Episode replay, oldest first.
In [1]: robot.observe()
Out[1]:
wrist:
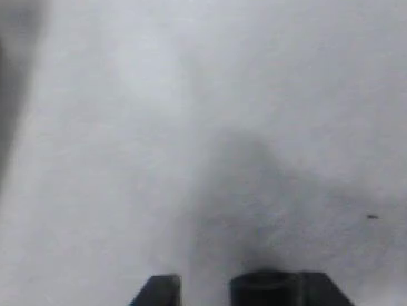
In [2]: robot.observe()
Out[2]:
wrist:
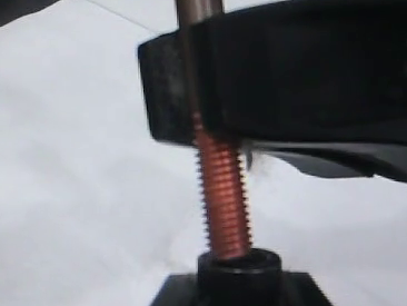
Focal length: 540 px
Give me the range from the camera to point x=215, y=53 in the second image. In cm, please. Approx. 10.5 centimeters
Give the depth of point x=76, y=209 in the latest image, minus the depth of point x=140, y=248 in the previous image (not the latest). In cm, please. 31.1 centimeters
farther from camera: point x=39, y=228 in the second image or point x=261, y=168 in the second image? Point x=261, y=168 in the second image
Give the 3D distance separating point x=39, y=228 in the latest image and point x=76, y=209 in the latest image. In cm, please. Approx. 3.7 centimeters
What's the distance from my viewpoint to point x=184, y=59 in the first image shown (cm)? Approx. 15.1 centimeters
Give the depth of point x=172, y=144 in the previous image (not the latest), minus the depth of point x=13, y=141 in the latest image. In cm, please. -34.8 centimeters
